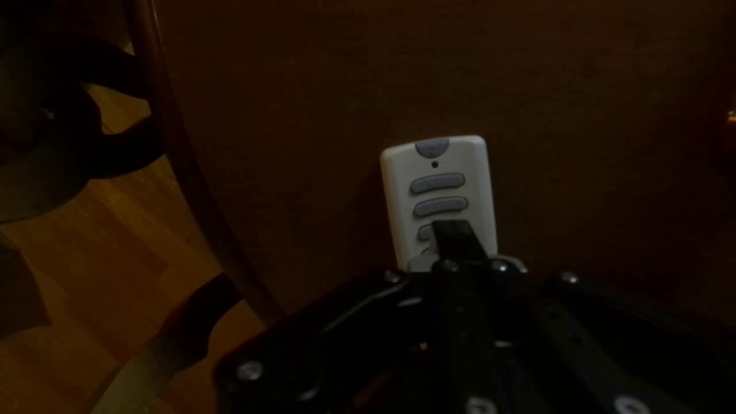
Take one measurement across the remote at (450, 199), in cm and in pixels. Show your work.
Physical span: about 5.0 cm
Edge pixels: (387, 210), (492, 193)
Apparent span = sqrt((492 - 387)^2 + (210 - 193)^2) = 106 px
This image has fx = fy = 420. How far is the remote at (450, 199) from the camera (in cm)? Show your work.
Distance from the camera = focal length * physical span / apparent span = 420 * 5.0 / 106 = 19.8 cm
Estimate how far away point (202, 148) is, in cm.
22.0
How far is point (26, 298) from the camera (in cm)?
106.4
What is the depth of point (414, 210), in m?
0.198
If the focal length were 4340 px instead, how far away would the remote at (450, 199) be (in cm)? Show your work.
Distance from the camera = focal length * physical span / apparent span = 4340 * 5.0 / 106 = 204.7 cm
